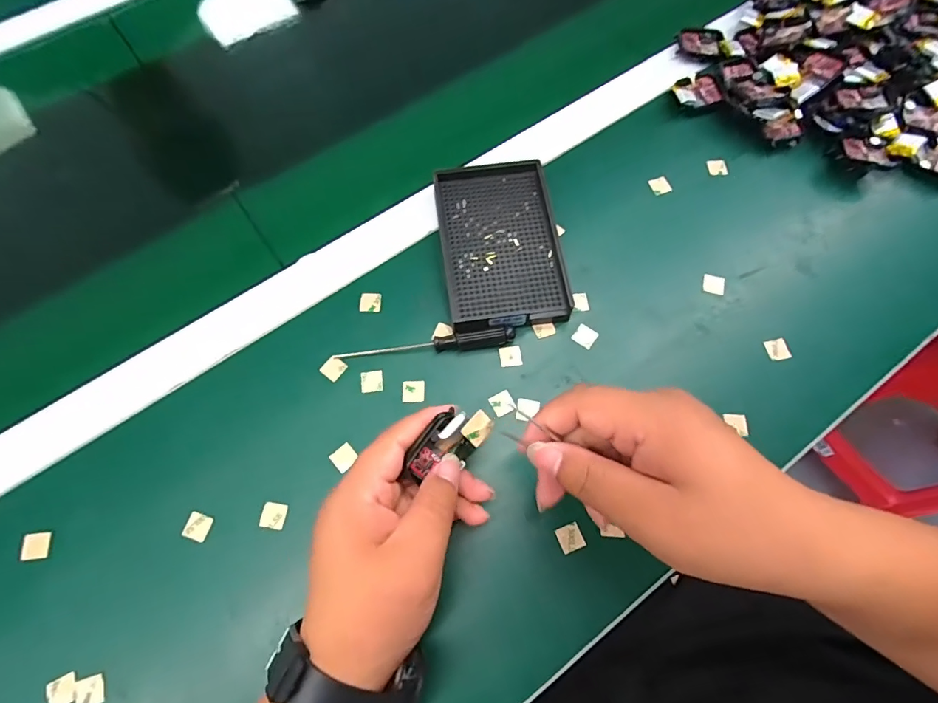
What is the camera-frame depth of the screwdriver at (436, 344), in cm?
33.4
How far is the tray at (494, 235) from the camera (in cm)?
35.8
